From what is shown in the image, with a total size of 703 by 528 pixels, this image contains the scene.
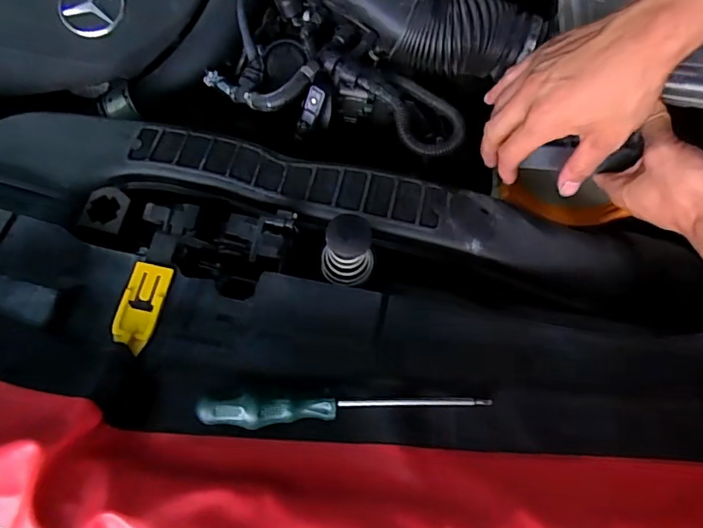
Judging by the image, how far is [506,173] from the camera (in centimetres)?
43.9

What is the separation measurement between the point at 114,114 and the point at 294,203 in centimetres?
26.4

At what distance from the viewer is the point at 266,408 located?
0.302 metres

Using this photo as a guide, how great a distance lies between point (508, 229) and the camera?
436 mm

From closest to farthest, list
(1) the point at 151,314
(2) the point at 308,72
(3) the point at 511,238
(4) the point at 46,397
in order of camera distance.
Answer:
(4) the point at 46,397
(1) the point at 151,314
(3) the point at 511,238
(2) the point at 308,72

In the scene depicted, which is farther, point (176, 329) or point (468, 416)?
point (176, 329)

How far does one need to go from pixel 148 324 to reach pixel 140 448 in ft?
0.271

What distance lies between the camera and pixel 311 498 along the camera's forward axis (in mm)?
285

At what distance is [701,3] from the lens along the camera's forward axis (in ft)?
0.999

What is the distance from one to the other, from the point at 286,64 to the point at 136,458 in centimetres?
40.8

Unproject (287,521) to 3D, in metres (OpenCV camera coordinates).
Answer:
(-0.035, 0.140, 0.273)

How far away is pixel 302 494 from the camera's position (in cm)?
28.7

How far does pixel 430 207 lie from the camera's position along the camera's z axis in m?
0.433

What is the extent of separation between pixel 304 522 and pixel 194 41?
485 millimetres

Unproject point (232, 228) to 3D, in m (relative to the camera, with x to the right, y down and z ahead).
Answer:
(-0.098, -0.030, 0.418)

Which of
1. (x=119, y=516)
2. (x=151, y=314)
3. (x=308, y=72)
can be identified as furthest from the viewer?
(x=308, y=72)

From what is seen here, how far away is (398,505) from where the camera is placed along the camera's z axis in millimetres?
284

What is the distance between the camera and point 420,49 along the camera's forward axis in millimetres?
511

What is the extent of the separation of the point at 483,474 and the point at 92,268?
0.319 meters

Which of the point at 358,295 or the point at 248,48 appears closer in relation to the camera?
the point at 358,295

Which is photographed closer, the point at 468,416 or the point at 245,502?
the point at 245,502

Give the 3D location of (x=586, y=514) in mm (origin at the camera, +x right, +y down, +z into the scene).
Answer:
(133, 142, 286)

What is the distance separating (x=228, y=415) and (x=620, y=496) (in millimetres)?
235
